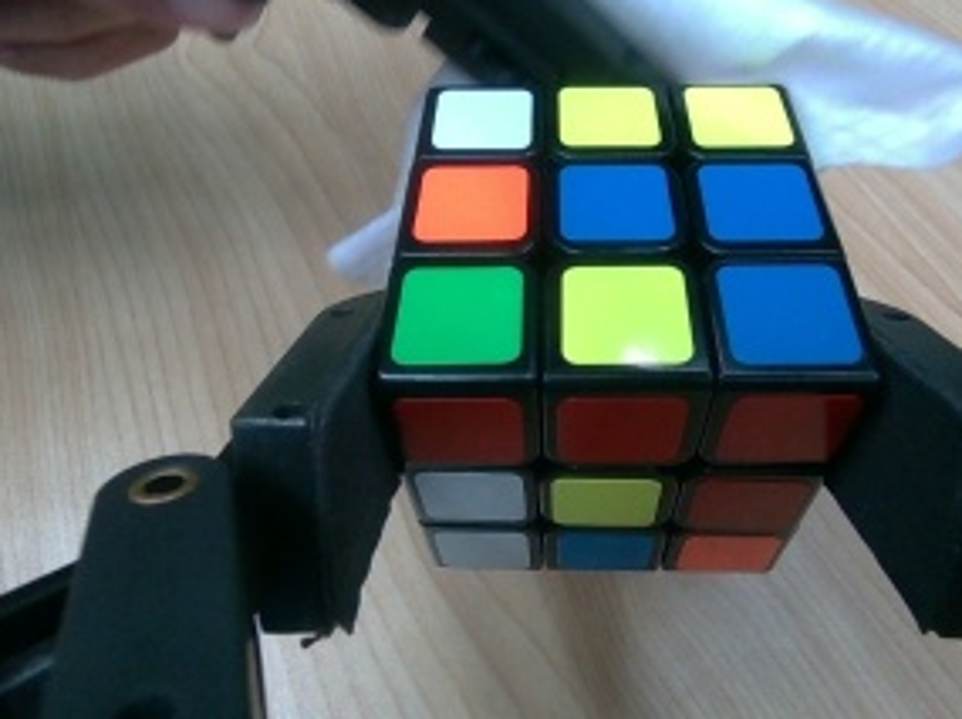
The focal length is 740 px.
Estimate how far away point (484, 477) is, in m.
0.09
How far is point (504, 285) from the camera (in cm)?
7.7
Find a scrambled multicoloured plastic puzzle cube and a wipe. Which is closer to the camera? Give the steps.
Scrambled multicoloured plastic puzzle cube: at (629, 379), depth: about 7.1 cm
Wipe: at (886, 86), depth: about 11.1 cm
Comparison: 7.1 < 11.1
Closer to the camera: scrambled multicoloured plastic puzzle cube
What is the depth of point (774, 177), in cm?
8.7
